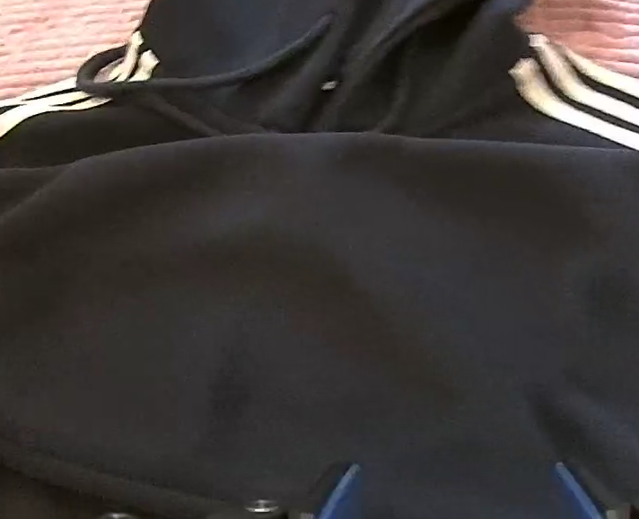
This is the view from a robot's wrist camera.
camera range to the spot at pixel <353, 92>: 28.5 cm.
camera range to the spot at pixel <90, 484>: 21.1 cm.
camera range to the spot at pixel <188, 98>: 30.4 cm.
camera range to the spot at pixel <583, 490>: 10.4 cm.
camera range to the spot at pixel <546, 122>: 28.0 cm.
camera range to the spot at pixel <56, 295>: 25.6 cm.
